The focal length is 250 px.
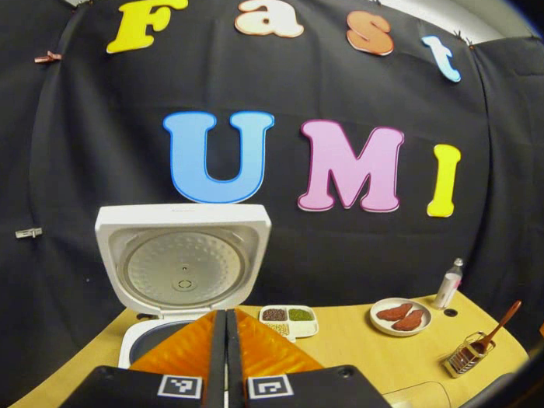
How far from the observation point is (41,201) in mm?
576

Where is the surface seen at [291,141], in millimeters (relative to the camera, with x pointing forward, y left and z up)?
(735, -65, 213)

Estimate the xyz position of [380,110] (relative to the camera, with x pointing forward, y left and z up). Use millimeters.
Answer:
(727, -380, 343)

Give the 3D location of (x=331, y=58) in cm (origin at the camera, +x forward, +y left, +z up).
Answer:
(69.6, -23.2, 54.9)

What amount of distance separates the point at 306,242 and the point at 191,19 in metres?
0.986

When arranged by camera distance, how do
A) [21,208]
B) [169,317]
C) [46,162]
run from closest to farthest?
[169,317] < [21,208] < [46,162]

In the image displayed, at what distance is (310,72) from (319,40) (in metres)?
0.168

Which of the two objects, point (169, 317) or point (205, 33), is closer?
point (169, 317)

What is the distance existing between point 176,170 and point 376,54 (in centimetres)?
85.8

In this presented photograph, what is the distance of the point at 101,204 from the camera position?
0.679 metres

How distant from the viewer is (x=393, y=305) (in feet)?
2.243

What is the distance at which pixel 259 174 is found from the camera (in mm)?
743

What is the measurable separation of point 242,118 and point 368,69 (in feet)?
1.630

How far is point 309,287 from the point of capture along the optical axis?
2.619 ft

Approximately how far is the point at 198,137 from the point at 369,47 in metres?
0.728

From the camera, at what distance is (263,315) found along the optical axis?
64.6 centimetres

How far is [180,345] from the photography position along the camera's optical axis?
10.0 centimetres

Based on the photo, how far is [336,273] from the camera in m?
0.796

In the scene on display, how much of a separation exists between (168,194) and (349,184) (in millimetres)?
574

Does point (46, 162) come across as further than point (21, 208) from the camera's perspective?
Yes

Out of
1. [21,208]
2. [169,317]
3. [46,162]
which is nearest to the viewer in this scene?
[169,317]

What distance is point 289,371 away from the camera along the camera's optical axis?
8.2 cm

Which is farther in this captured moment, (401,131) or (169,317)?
(401,131)
